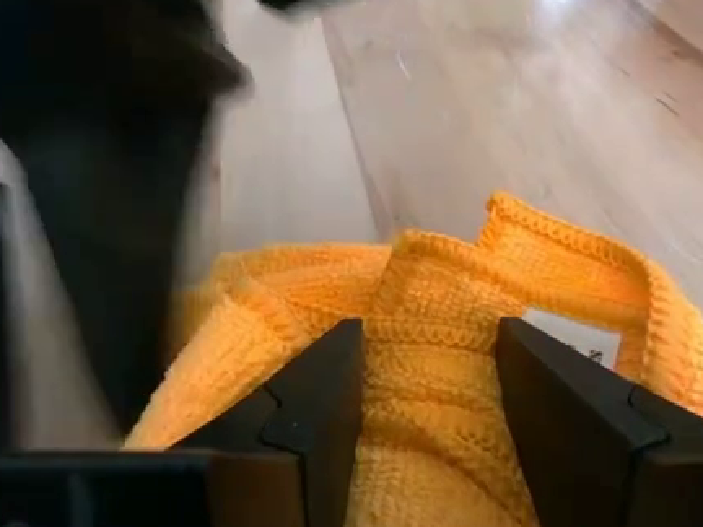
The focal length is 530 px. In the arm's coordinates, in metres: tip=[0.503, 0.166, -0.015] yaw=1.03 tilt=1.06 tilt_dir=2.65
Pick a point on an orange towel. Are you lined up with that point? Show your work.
Orange towel: at (430, 288)
Where the gripper would land if it went straight down: (437, 338)
Gap right in the image ≈ -0.001 m
Gap up in the image ≈ 0.010 m
Image right, in the arm's axes = (cos(yaw), sin(yaw)) = (cos(1.03), sin(1.03)) = (0.515, 0.857)
Image up, in the arm's axes = (-sin(yaw), cos(yaw)) = (-0.857, 0.515)
Move = gap right * image right + gap up * image up = -0.001 * (0.515, 0.857) + 0.010 * (-0.857, 0.515) = (-0.009, 0.004) m
Goal = tip + move = (0.503, 0.166) + (-0.009, 0.004) = (0.494, 0.170) m
Length of the move = sqrt((-0.009)^2 + 0.004^2) = 0.010 m
Lined up (within 0.02 m)? 0.010 < 0.02, so yes
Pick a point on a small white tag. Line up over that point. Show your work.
Small white tag: at (596, 342)
Where the gripper would land if it went straight down: (437, 338)
Gap right in the image ≈ 0.029 m
Gap up in the image ≈ -0.004 m
Image right, in the arm's axes = (cos(yaw), sin(yaw)) = (cos(1.03), sin(1.03)) = (0.515, 0.857)
Image up, in the arm's axes = (-sin(yaw), cos(yaw)) = (-0.857, 0.515)
Move = gap right * image right + gap up * image up = 0.029 * (0.515, 0.857) + (-0.004) * (-0.857, 0.515) = (0.018, 0.023) m
Goal = tip + move = (0.503, 0.166) + (0.018, 0.023) = (0.521, 0.189) m
Length of the move = sqrt(0.018^2 + 0.023^2) = 0.029 m
Lined up to begin with (within 0.02 m)? 0.029 >= 0.02, so no
